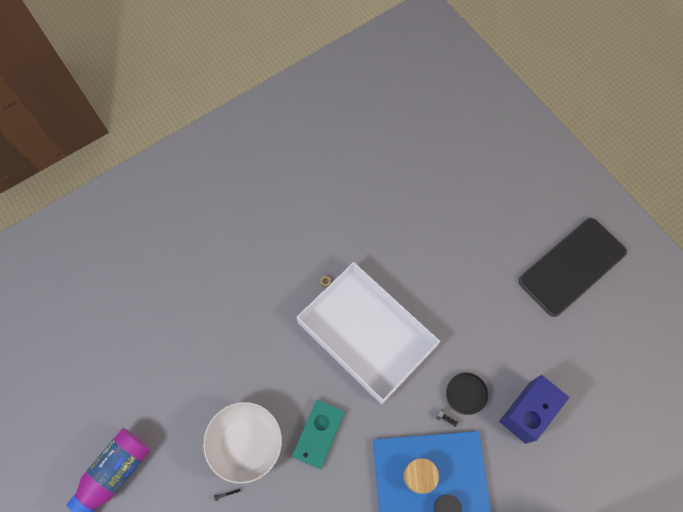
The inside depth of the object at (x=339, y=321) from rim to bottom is 3 cm.
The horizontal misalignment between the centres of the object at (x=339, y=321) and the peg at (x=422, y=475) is 19 cm.
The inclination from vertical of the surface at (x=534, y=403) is 90°.
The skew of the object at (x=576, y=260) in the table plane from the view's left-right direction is 40°.
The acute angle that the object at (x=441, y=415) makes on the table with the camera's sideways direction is 31°.
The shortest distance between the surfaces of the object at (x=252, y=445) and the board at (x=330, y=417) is 2 cm.
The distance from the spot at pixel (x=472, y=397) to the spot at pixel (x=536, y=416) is 8 cm.
